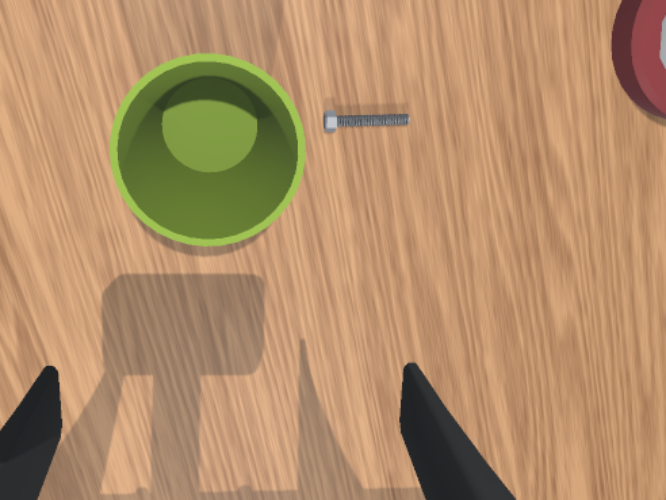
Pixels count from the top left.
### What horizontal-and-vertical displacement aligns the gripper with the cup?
Left: 0.013 m, then up: 0.009 m.

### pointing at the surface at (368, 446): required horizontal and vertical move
Right: 0.077 m, then down: 0.168 m.

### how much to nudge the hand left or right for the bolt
Right: 0.065 m.

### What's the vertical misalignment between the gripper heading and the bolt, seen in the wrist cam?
Up: 0.024 m.

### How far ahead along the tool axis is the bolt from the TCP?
0.208 m.

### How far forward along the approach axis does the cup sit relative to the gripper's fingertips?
0.208 m.

